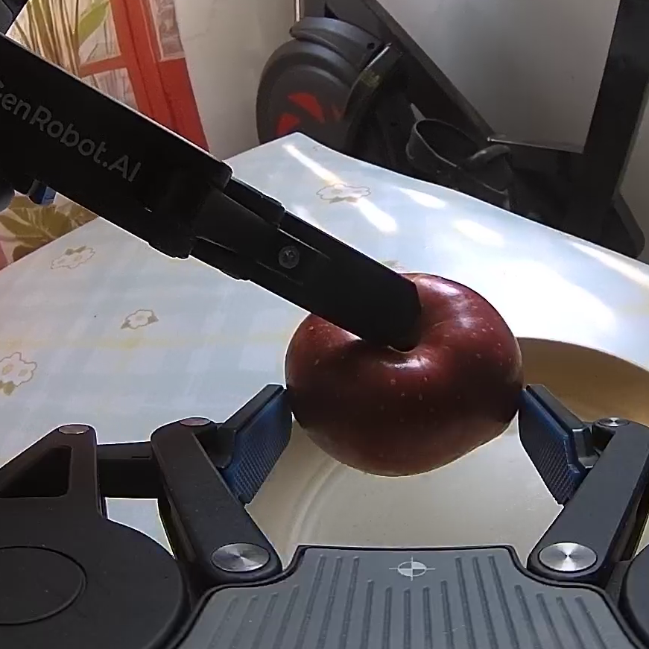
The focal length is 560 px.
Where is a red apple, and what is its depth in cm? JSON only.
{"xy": [383, 410], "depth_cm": 11.8}
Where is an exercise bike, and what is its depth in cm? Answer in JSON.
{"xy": [349, 80], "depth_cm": 93.7}
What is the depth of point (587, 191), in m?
0.74
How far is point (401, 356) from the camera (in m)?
0.12
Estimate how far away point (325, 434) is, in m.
0.12
